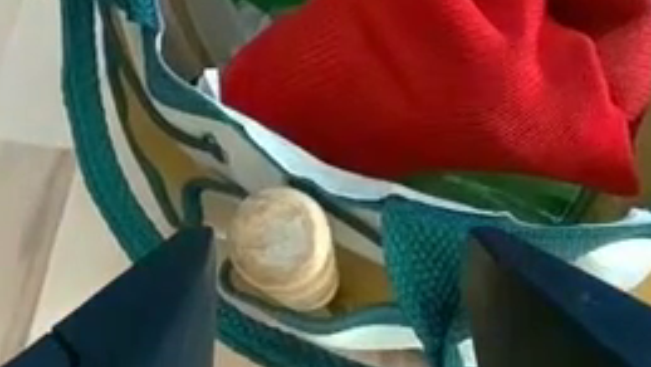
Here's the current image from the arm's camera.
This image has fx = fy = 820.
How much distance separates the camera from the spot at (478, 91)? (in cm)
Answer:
18 centimetres.
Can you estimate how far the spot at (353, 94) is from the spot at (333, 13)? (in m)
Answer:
0.02 metres.
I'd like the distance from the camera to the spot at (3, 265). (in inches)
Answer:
12 inches.
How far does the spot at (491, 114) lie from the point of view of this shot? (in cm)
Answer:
18 centimetres.
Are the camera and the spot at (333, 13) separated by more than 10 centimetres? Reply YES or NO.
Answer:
YES.
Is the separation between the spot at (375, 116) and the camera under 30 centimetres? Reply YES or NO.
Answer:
YES.
